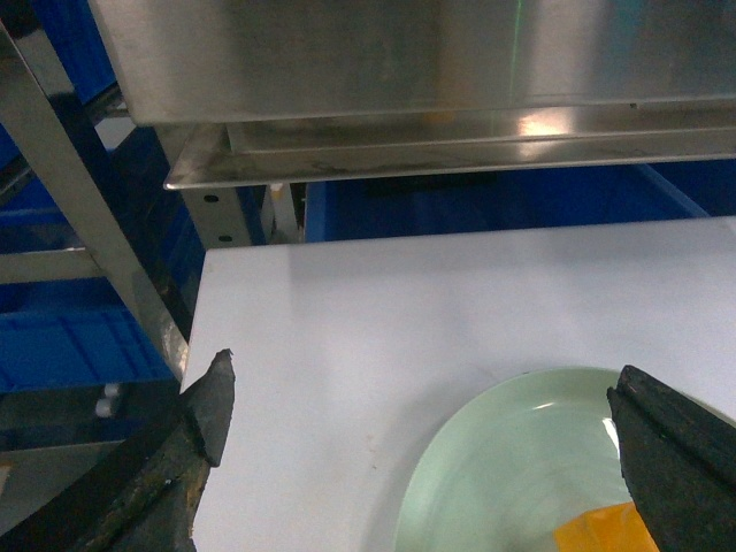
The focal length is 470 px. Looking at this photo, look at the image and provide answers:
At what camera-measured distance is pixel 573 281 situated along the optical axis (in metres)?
0.297

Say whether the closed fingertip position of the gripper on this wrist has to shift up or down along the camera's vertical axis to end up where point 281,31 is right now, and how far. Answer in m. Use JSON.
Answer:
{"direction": "up", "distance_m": 0.123}

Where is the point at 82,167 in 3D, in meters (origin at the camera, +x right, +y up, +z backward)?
(-0.215, 0.087, -0.340)

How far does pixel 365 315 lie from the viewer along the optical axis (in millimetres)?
278

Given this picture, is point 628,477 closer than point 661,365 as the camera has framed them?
Yes

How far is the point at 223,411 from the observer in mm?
96

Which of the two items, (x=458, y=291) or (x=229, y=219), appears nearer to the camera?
(x=458, y=291)

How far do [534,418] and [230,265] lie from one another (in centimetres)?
20.5

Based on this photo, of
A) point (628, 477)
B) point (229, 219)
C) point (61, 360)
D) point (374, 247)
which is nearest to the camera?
point (628, 477)

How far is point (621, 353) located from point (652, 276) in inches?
2.75

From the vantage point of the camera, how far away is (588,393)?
0.235 metres

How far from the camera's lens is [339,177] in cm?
24.0

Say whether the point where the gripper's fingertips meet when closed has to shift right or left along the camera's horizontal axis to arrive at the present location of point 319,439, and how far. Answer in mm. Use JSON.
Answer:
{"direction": "left", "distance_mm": 38}

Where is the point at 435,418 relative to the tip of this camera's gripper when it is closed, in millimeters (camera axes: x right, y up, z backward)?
(20, -44, -136)

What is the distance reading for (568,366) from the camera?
0.233 m

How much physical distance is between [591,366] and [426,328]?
3.67 inches

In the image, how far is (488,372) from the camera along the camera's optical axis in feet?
0.831

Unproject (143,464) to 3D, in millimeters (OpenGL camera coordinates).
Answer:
(-36, -27, -72)

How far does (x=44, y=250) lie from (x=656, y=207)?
0.574 metres

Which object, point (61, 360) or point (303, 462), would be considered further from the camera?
point (61, 360)

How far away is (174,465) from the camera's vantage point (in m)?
0.078

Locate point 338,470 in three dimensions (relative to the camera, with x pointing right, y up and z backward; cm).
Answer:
(-1.9, -8.7, -22.1)

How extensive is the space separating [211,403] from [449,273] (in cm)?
22.7

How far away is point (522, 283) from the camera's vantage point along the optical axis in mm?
295

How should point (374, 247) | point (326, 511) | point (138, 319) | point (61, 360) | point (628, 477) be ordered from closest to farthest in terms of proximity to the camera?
point (628, 477)
point (326, 511)
point (374, 247)
point (138, 319)
point (61, 360)

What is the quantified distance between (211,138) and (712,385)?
0.301 metres

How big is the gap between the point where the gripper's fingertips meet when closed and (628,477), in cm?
4.2
